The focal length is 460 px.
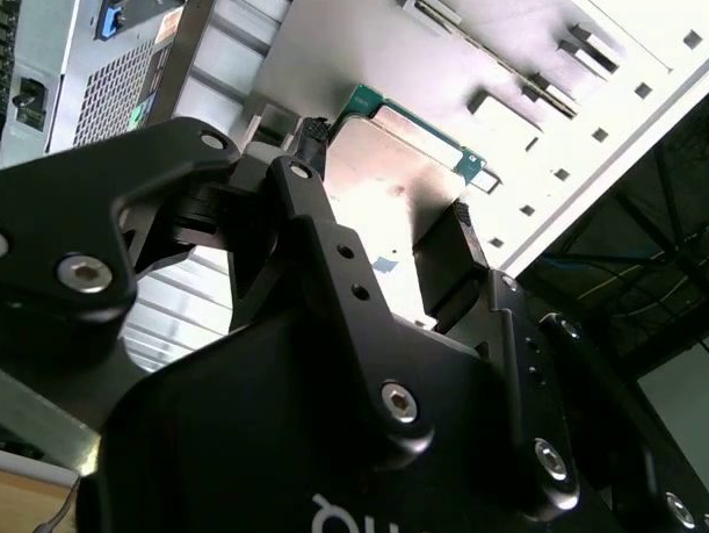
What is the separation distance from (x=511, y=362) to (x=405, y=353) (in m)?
0.029

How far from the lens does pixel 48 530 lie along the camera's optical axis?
55.8cm

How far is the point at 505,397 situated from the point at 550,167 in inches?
13.27

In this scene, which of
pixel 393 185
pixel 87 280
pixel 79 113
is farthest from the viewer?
pixel 79 113

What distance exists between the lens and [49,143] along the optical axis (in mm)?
183

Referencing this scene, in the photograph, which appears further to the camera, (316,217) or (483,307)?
(483,307)

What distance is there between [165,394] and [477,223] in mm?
375

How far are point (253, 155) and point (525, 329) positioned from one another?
0.266ft

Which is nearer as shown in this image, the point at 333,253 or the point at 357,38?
the point at 333,253

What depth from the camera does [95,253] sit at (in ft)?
0.217

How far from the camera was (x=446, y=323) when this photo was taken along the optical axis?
13.3cm

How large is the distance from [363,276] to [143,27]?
0.219m

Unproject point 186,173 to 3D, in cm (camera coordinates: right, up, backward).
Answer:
(-3.4, 1.9, -9.4)

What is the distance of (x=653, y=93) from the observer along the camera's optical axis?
0.343 m

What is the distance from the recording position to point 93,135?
23.4cm

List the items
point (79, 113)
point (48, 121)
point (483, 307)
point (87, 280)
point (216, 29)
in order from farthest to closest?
1. point (216, 29)
2. point (79, 113)
3. point (48, 121)
4. point (483, 307)
5. point (87, 280)

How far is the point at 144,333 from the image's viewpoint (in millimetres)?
485

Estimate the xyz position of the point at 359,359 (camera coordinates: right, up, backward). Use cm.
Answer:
(0.1, -1.4, -7.0)

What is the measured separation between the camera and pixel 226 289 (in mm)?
451

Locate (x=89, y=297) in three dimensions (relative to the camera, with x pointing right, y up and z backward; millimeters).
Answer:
(-35, -4, -60)

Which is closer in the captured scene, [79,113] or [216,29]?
[79,113]

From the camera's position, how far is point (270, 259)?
0.330 ft

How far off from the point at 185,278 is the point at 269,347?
39.4cm
